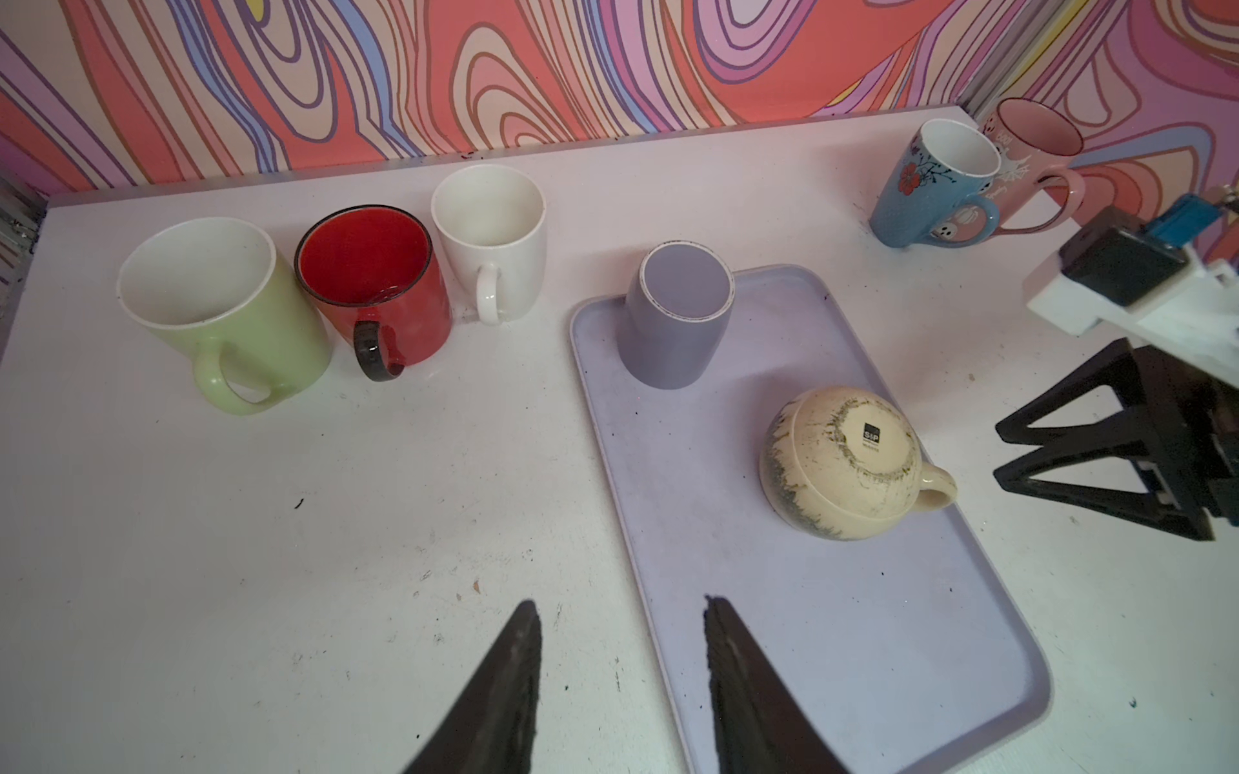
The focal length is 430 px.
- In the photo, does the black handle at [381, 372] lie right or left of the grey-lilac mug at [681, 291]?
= left
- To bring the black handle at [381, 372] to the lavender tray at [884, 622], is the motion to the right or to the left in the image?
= right
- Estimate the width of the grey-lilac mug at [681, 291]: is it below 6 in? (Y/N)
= Y
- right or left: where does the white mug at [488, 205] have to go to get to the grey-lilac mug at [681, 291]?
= right
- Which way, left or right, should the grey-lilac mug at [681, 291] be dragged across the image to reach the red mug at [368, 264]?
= left
